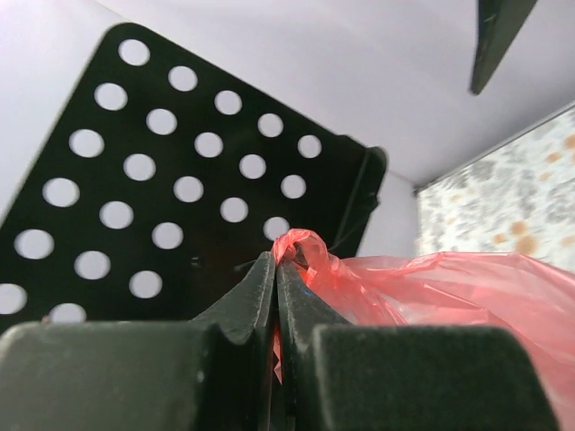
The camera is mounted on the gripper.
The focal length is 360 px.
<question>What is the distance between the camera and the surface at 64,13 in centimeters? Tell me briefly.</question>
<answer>Roughly 64.6 cm.</answer>
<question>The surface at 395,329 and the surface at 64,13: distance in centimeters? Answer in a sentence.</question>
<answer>I get 83.7 cm.</answer>
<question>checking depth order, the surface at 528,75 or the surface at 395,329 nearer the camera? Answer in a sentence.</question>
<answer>The surface at 395,329 is in front.</answer>
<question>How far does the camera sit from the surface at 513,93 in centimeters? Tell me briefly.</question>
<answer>71.1 cm from the camera.</answer>
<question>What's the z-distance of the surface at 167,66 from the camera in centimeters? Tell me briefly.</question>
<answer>30.4 cm from the camera.</answer>
